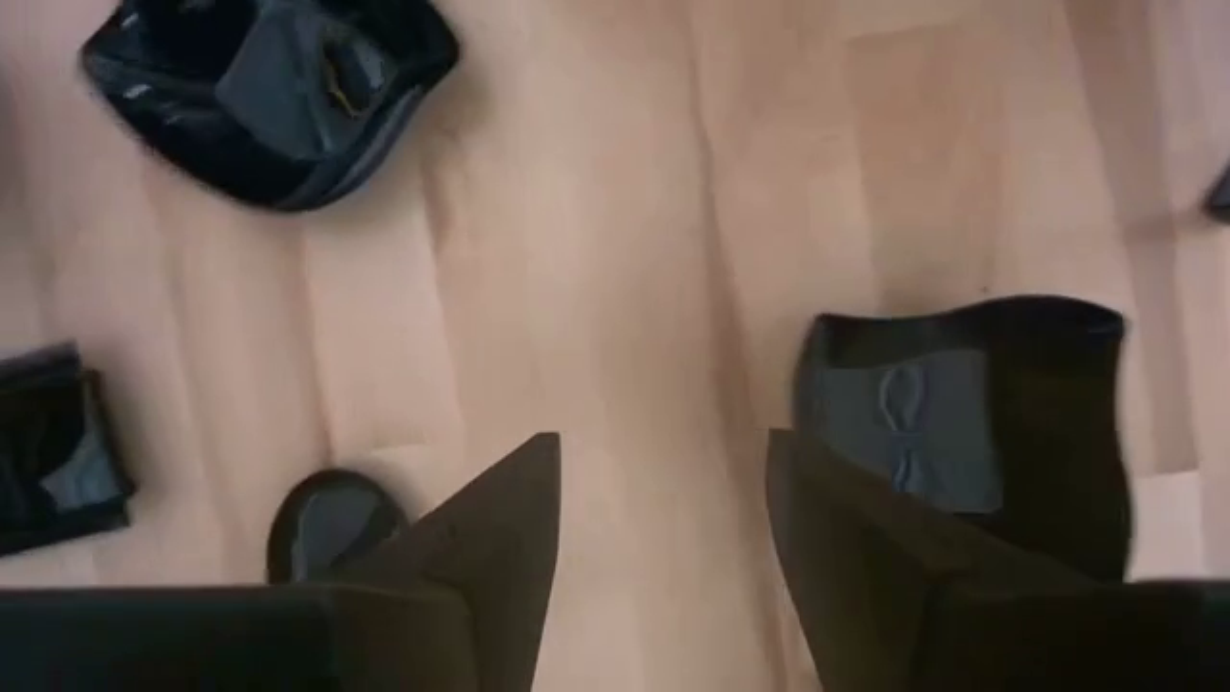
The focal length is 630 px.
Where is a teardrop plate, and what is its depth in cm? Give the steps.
Pixel: (331, 523)
Endpoints: (267, 554), (381, 488)
Size in pixels = sqrt((381 - 267)^2 + (554 - 488)^2) = 132 px
Real size ≈ 4.4 cm
Depth = focal length * real size / size in pixels = 630 * 4.4 / 132 = 21.0 cm
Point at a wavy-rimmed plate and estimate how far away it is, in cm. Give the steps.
Pixel: (270, 87)
Endpoints: (110, 106), (416, 106)
Size in pixels = 416 - 110 = 306 px
Real size ≈ 8.7 cm
Depth = focal length * real size / size in pixels = 630 * 8.7 / 306 = 17.9 cm
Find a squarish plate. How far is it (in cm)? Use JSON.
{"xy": [971, 423], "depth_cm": 19.4}
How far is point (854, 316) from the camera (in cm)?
19.4
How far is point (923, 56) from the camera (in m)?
0.191
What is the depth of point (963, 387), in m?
0.193
